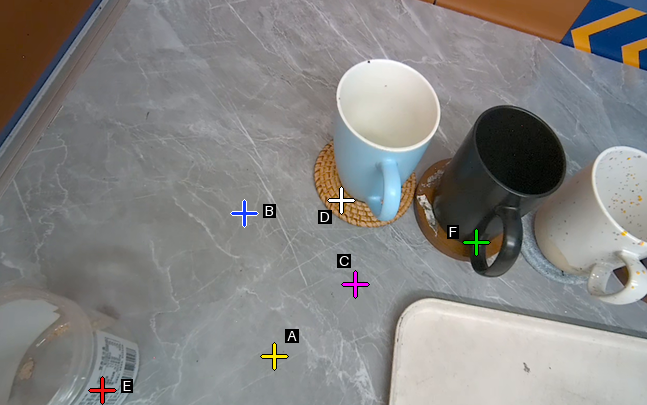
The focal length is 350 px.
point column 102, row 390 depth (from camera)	0.24 metres
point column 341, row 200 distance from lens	0.35 metres
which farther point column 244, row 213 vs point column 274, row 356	point column 244, row 213
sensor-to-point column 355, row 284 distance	0.32 metres
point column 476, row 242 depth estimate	0.30 metres
